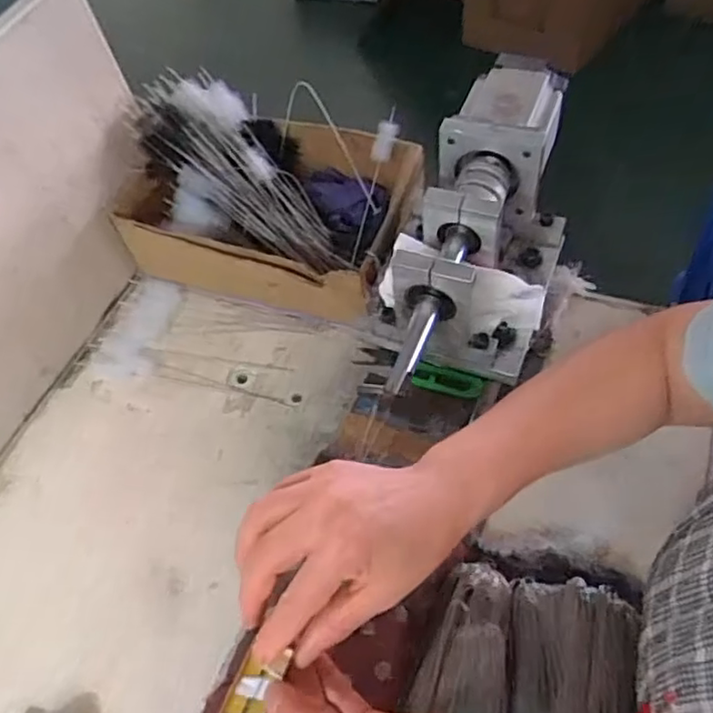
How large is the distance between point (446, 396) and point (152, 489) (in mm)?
278

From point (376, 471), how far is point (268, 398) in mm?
270

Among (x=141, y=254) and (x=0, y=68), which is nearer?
(x=0, y=68)

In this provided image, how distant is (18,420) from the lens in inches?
24.59

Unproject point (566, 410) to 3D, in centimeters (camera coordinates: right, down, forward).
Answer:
(13.3, 3.4, 40.3)

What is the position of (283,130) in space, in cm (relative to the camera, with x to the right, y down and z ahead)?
(-8.1, -25.1, 70.5)

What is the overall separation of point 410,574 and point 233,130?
0.531 m

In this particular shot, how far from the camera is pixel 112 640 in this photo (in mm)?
513

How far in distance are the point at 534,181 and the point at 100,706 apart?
0.541 m

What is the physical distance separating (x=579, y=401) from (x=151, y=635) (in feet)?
1.242

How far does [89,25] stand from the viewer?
1.923ft

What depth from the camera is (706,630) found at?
0.963 feet

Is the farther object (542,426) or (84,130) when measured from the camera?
(84,130)

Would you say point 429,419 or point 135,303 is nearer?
point 429,419

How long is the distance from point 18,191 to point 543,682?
1.925ft

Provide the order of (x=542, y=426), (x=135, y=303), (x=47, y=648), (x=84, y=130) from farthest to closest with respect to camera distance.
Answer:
(x=135, y=303), (x=84, y=130), (x=47, y=648), (x=542, y=426)

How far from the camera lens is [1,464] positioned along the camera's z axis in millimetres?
611

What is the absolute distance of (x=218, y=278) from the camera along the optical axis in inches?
25.89

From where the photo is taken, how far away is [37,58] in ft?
1.811

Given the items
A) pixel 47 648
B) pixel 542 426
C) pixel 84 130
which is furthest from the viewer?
pixel 84 130

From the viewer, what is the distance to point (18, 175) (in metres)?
0.570

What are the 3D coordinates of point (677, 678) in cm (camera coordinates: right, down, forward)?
(15.4, 15.4, 30.4)

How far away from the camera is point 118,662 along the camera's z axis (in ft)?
1.651
